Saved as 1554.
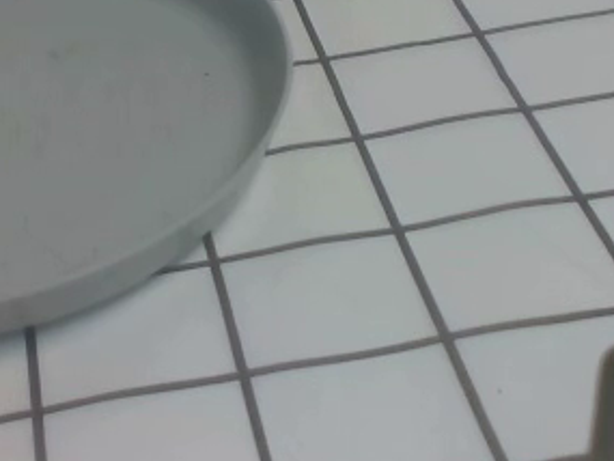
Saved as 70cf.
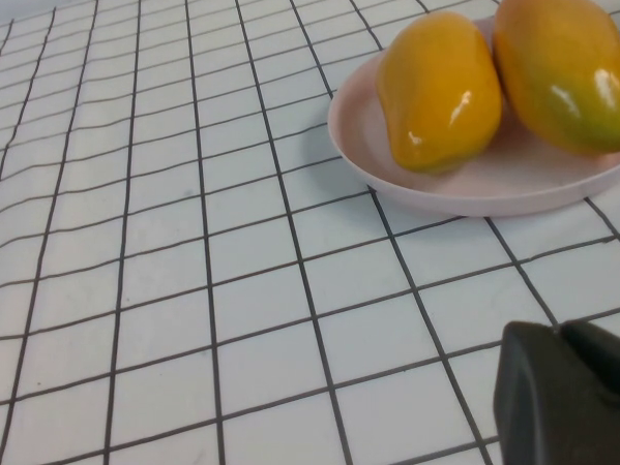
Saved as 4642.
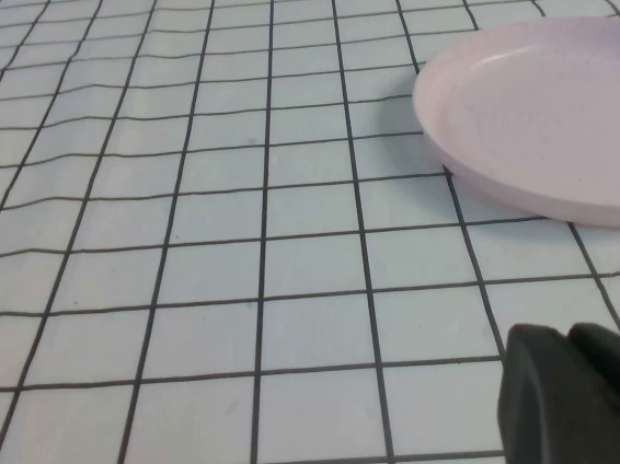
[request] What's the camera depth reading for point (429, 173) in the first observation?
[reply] 0.381 metres
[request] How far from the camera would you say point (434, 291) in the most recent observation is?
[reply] 0.289 metres
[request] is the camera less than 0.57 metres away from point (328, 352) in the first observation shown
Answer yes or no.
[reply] yes
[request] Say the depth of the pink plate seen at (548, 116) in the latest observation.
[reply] 0.375 metres
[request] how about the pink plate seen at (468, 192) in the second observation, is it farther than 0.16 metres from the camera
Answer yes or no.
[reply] yes
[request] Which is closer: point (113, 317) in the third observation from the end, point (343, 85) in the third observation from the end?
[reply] point (113, 317) in the third observation from the end
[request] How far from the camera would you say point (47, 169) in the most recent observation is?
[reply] 0.385 metres
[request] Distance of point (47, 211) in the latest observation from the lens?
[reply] 0.355 metres
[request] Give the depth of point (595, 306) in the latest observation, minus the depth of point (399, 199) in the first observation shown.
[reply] -0.096 metres
